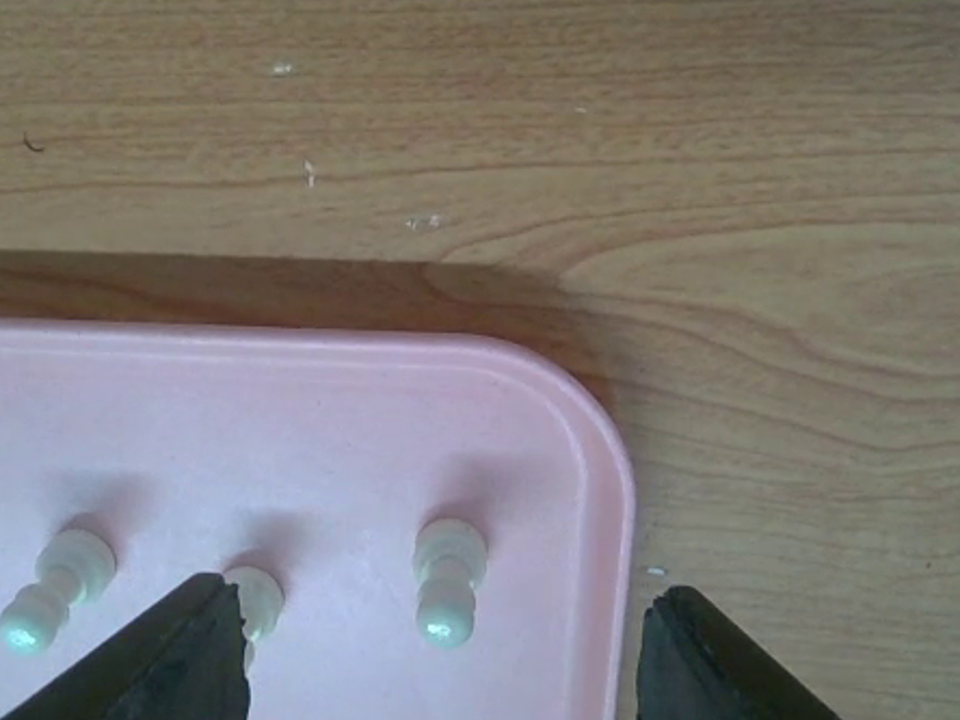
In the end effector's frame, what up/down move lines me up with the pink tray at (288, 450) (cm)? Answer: down 2.7
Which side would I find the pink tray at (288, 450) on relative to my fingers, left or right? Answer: left
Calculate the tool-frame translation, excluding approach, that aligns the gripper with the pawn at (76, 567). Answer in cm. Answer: left 7.9; down 5.0
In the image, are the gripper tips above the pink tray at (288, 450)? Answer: no
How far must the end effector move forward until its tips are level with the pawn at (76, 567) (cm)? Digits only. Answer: 6.5
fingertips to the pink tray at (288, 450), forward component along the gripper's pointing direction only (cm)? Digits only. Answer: 7.5
